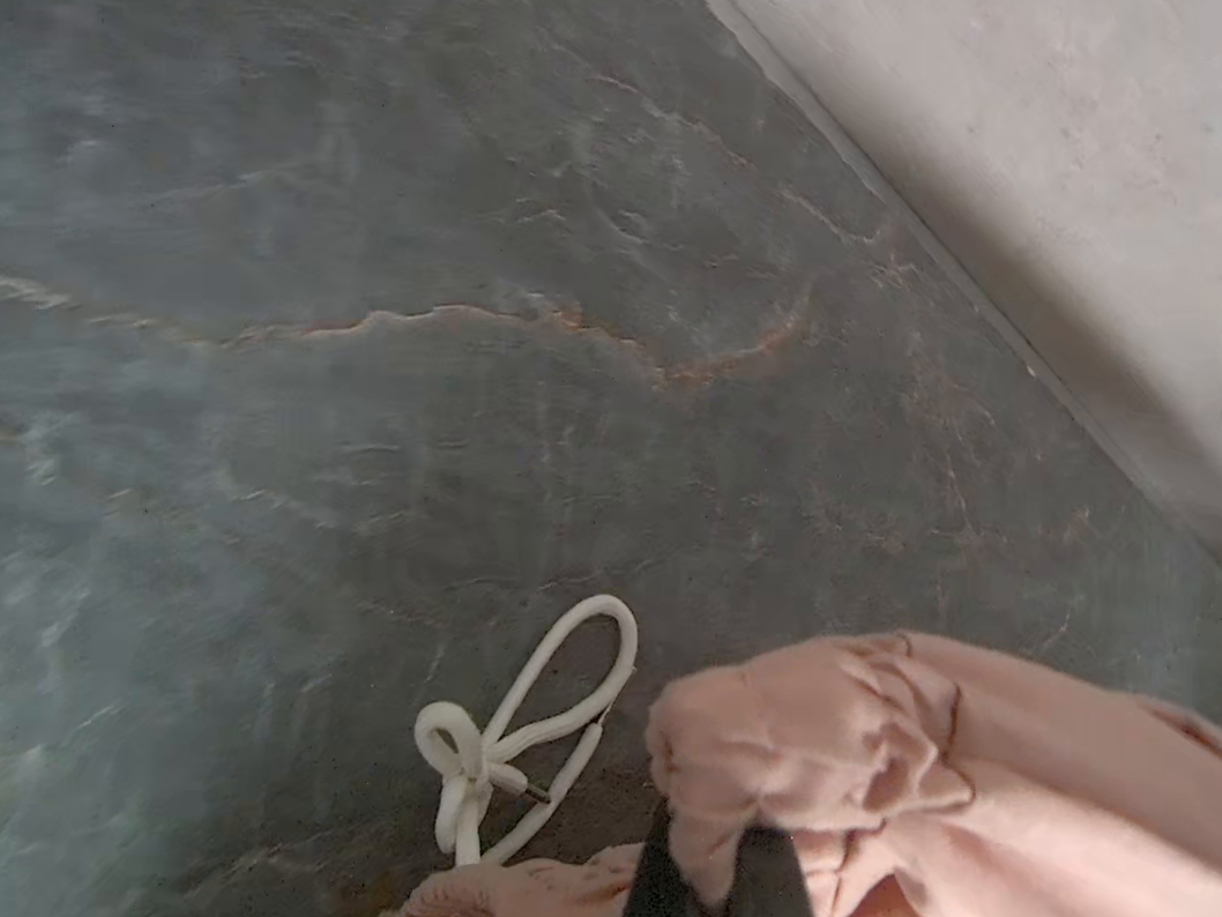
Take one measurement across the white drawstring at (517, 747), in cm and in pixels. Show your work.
Real span ~ 6.4 cm
Edge pixels: (440, 800), (634, 668)
Span in pixels = sqrt((634 - 440)**2 + (800 - 668)**2) = 235 px
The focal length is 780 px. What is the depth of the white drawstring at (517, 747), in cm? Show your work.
Distance from the camera = focal length * real span / span in pixels = 780 * 6.4 / 235 = 21.2 cm
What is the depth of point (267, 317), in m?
0.177
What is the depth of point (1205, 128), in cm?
27.4
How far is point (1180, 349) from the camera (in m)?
0.407
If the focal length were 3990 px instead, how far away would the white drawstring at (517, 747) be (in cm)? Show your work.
Distance from the camera = focal length * real span / span in pixels = 3990 * 6.4 / 235 = 108.7 cm
